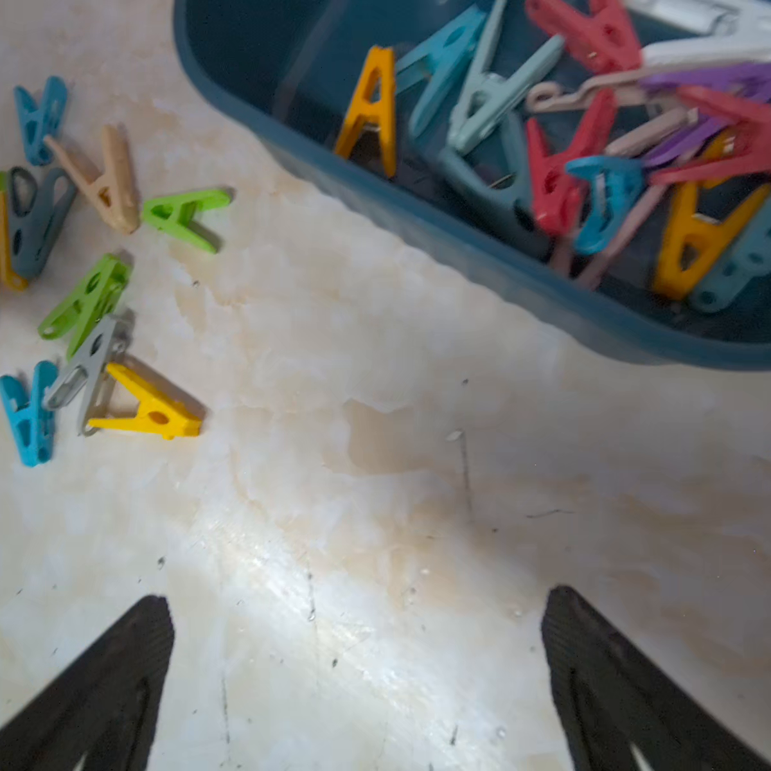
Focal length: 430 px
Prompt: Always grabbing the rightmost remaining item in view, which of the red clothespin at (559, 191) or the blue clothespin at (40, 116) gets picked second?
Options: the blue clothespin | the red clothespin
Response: the blue clothespin

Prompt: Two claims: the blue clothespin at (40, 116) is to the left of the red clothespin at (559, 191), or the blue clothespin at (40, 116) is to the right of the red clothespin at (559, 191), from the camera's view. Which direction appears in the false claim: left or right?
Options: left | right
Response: right

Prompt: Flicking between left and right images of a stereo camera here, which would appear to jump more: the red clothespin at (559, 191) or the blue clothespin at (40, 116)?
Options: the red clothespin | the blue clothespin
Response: the red clothespin

